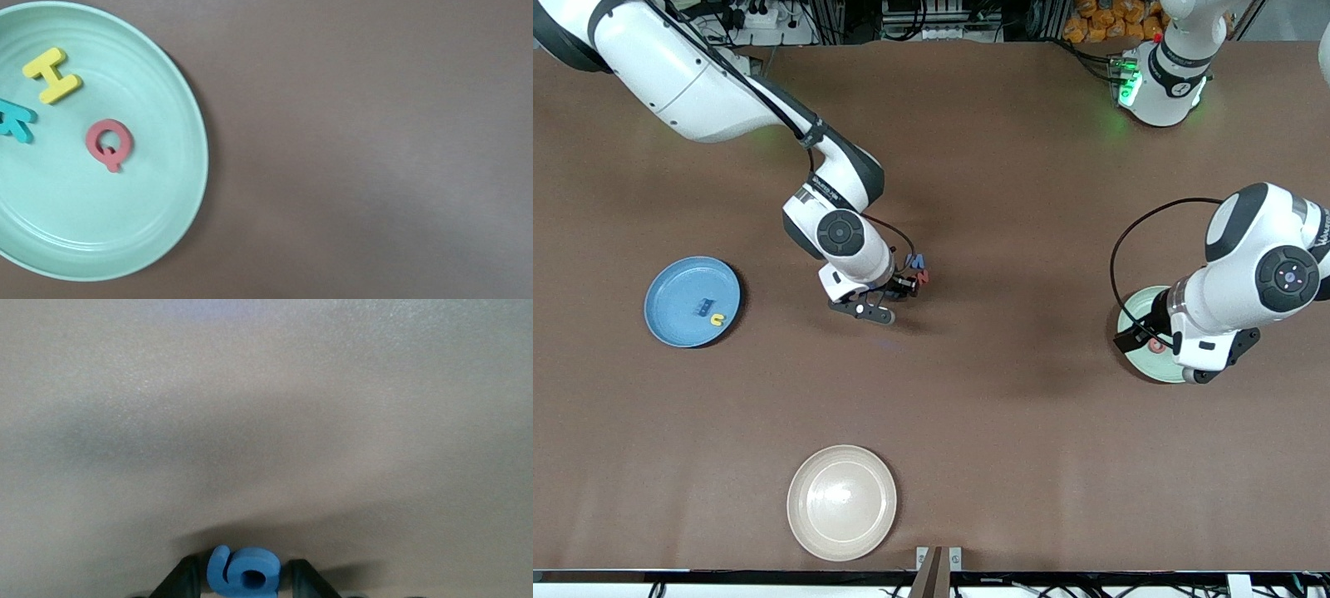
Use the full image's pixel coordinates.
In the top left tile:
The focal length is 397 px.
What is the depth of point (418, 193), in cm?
30.9
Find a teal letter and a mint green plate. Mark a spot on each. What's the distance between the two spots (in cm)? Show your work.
Teal letter: at (8, 120), depth ≈ 28.7 cm
Mint green plate: at (103, 248), depth ≈ 31.6 cm
Gap in the image plane ≈ 11.5 cm
Depth gap = 31.6 - 28.7 = 2.9 cm
Distance = sqrt(gap in the image plane^2 + depth gap^2) = sqrt(11.5^2 + 2.9^2) = 11.9 cm
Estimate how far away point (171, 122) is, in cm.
28.7
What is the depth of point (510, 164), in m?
0.300
